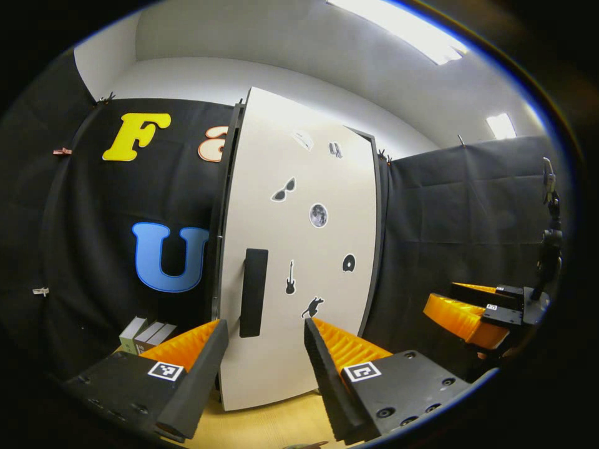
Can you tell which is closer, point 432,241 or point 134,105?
point 134,105

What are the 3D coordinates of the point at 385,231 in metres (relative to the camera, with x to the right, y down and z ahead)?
(0.570, 0.045, 1.225)

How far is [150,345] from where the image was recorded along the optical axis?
308 millimetres

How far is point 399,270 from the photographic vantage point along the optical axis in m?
1.09

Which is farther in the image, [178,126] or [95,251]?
[178,126]

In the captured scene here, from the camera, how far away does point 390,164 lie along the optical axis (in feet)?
4.18

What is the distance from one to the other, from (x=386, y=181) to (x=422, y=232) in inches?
17.75

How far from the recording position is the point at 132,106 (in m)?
0.56

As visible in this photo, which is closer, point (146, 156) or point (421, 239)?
point (146, 156)

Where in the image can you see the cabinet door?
(299, 249)

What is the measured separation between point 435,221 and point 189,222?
127.9 centimetres

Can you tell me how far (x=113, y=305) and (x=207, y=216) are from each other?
62.6cm

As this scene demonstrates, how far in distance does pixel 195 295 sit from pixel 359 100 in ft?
6.29

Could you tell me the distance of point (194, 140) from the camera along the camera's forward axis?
729 millimetres

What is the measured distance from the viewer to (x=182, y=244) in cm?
68.0

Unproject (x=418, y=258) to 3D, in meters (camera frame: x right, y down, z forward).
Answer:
(0.720, 0.219, 1.029)

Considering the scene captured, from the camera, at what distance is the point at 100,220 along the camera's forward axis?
0.50 meters

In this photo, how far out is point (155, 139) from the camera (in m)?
0.64
